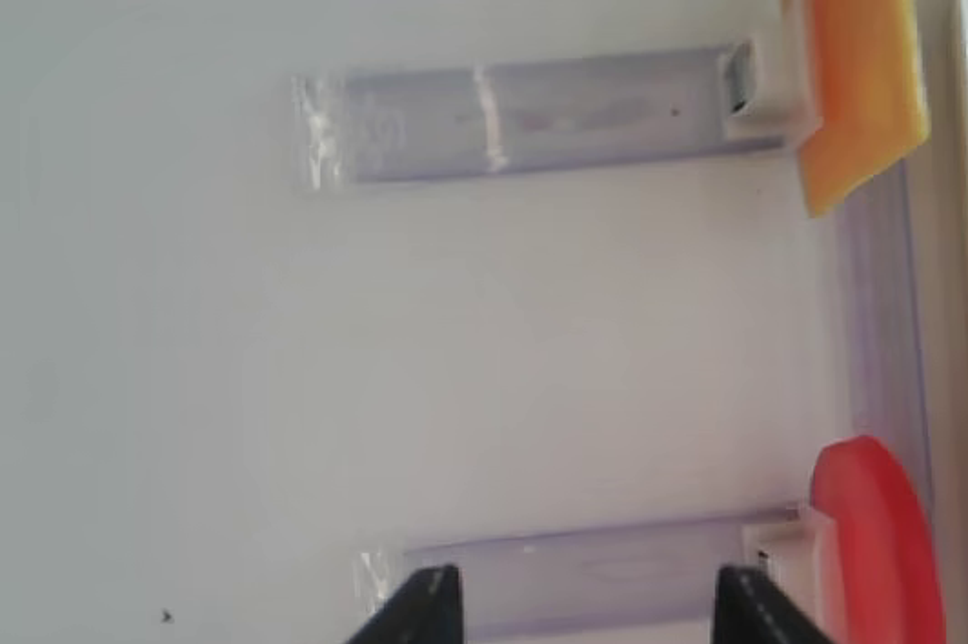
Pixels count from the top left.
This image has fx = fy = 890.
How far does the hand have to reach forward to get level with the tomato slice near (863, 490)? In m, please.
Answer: 0.104 m
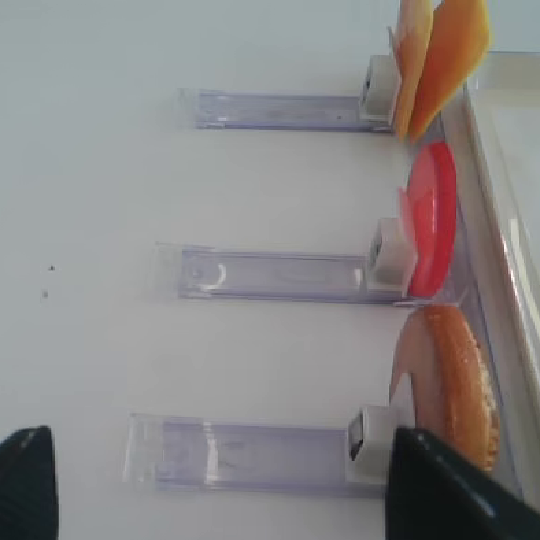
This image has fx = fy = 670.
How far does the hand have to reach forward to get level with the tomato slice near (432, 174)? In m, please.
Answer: 0.231 m
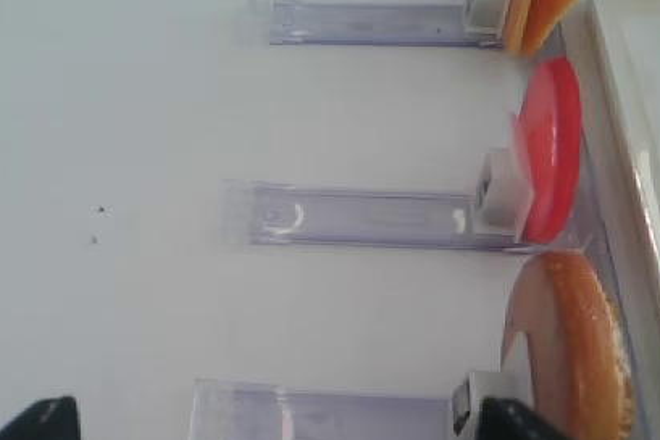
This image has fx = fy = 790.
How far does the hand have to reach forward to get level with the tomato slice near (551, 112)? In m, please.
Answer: 0.226 m
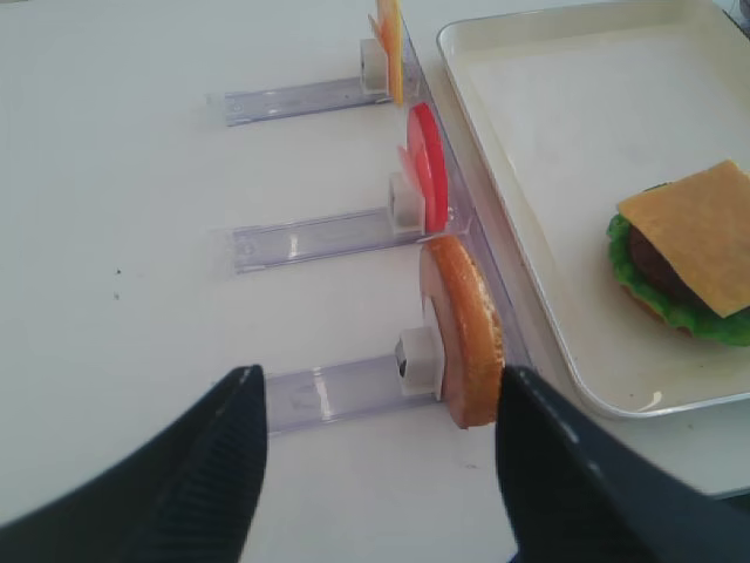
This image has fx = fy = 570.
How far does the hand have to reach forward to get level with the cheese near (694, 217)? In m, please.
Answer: 0.218 m
